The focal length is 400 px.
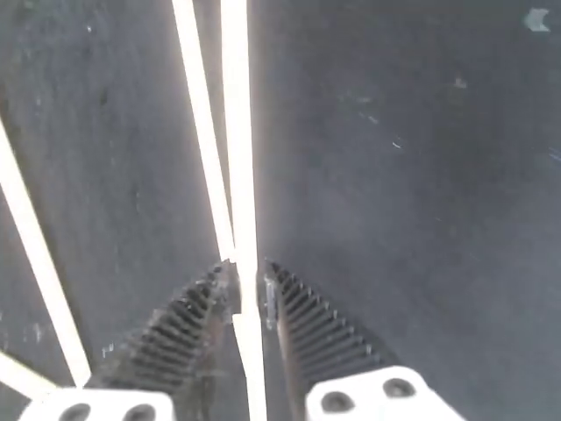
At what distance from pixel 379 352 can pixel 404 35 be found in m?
0.118

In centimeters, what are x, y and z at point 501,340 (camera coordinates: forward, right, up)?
(20.5, 11.6, -7.0)

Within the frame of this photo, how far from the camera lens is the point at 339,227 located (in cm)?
17.0

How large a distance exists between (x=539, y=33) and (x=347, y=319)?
0.474ft

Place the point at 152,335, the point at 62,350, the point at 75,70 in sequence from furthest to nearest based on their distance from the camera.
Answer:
the point at 62,350 → the point at 75,70 → the point at 152,335

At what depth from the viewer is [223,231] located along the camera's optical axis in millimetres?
163

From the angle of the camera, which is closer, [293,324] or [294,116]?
[293,324]

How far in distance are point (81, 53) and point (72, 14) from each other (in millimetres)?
12

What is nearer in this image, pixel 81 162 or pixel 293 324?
pixel 293 324

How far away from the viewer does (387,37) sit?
15.0 cm

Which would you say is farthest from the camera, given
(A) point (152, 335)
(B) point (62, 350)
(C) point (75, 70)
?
(B) point (62, 350)

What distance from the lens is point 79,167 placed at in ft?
0.479

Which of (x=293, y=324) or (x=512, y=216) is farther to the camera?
(x=512, y=216)

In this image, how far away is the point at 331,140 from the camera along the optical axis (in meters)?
0.158

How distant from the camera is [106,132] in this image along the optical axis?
0.144 m

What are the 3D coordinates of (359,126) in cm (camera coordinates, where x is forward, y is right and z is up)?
(15.8, 3.4, 3.1)

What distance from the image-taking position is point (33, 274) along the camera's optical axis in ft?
0.509

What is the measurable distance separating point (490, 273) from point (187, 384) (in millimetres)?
162

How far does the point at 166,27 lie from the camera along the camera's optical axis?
0.137m

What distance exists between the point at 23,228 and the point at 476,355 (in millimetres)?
216

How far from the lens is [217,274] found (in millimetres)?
119

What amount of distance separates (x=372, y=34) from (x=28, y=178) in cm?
13.7

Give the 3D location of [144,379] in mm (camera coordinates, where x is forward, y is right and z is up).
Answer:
(82, -27, -36)
